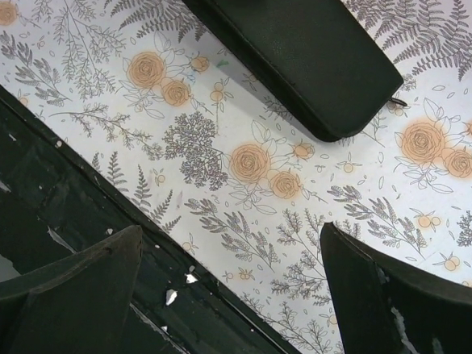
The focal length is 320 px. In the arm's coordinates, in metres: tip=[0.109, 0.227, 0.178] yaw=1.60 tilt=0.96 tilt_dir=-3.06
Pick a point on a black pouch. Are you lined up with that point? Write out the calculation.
Black pouch: at (304, 46)
Going straight down, the gripper lands at: (245, 227)
Offset right in the image ~ 0.054 m
Offset up in the image ~ 0.160 m
Image right, in the arm's axes = (cos(yaw), sin(yaw)) = (cos(1.60), sin(1.60)) = (-0.029, 1.000)
Image up, in the arm's axes = (-sin(yaw), cos(yaw)) = (-1.000, -0.029)
Move = offset right * image right + offset up * image up = 0.054 * (-0.029, 1.000) + 0.160 * (-1.000, -0.029) = (-0.162, 0.049) m
Goal = tip + move = (0.109, 0.227) + (-0.162, 0.049) = (-0.053, 0.276) m
Distance to move = sqrt((-0.162)**2 + 0.049**2) = 0.169 m
Lined up (within 0.02 m)? 0.169 >= 0.02, so no
